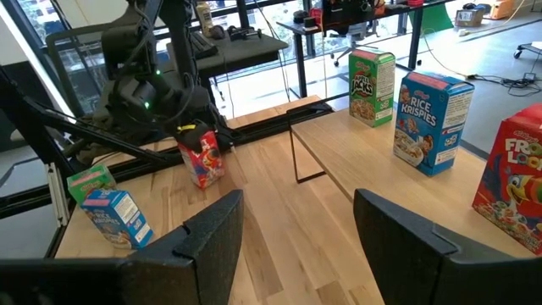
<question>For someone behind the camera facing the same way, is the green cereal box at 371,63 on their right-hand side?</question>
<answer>Yes</answer>
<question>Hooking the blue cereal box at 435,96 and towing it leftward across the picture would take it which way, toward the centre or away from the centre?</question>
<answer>Toward the centre</answer>
